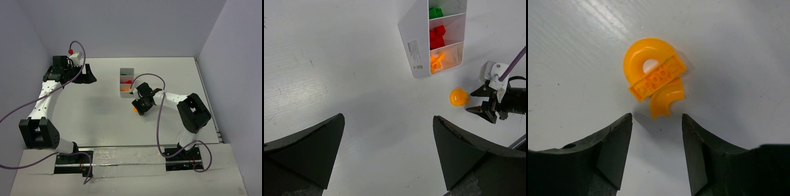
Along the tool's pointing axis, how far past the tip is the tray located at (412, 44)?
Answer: 23.7 centimeters
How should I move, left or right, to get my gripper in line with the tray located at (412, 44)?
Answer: Right
